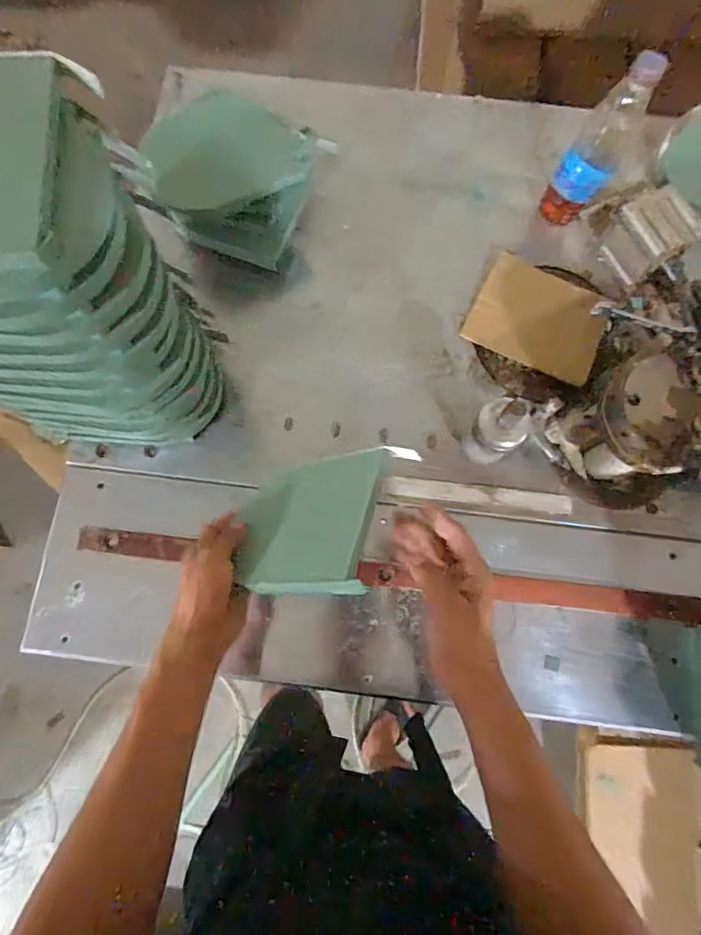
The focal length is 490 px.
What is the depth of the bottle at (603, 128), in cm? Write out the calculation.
Opposite edges: (665, 55), (547, 223)
True size ~ 25.0 cm
Apparent size = sqrt((665 - 547)**2 + (223 - 55)**2) = 205 px
Depth = focal length * true size / apparent size = 490 * 25.0 / 205 = 59.8 cm
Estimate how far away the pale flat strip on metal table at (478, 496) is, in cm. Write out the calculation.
Opposite edges: (384, 486), (573, 507)
True size ~ 22.8 cm
Apparent size = sqrt((573 - 384)**2 + (507 - 486)**2) = 190 px
Depth = focal length * true size / apparent size = 490 * 22.8 / 190 = 58.8 cm
